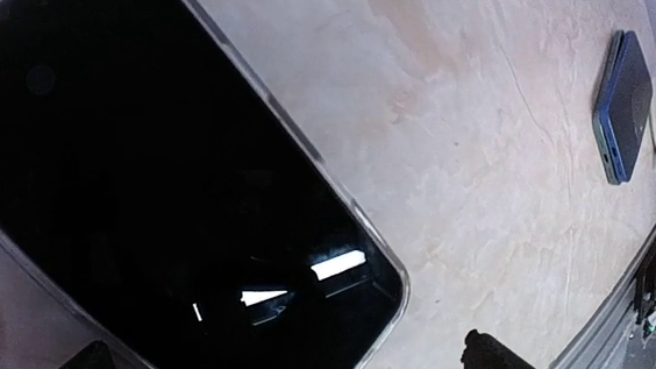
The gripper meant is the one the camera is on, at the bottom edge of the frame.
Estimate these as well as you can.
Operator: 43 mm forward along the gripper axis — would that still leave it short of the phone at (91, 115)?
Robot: No
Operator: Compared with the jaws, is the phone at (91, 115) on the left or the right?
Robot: Left
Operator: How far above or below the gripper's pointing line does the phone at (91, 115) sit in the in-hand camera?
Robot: Up by 57 mm
